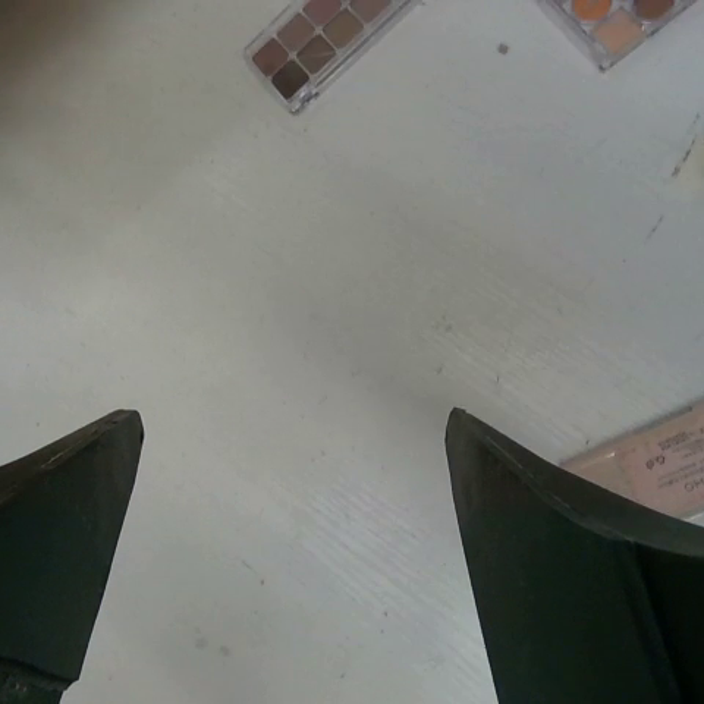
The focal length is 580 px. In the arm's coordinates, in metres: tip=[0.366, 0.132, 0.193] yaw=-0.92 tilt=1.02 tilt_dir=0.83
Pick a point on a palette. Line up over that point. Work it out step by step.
Palette: at (314, 37)
Spot straight below the gripper: (393, 424)
Offset right in the picture ≈ -0.045 m
Offset up in the picture ≈ 0.230 m
Picture right, in the arm's axes = (cos(yaw), sin(yaw)) = (cos(-0.92), sin(-0.92)) = (0.606, -0.796)
Picture up, in the arm's axes = (-sin(yaw), cos(yaw)) = (0.796, 0.606)
Move = offset right * picture right + offset up * picture up = -0.045 * (0.606, -0.796) + 0.230 * (0.796, 0.606) = (0.156, 0.175) m
Goal = tip + move = (0.366, 0.132) + (0.156, 0.175) = (0.522, 0.307) m
Length of the move = sqrt(0.156^2 + 0.175^2) = 0.234 m
Lined up to begin with (within 0.02 m)? 0.234 >= 0.02, so no
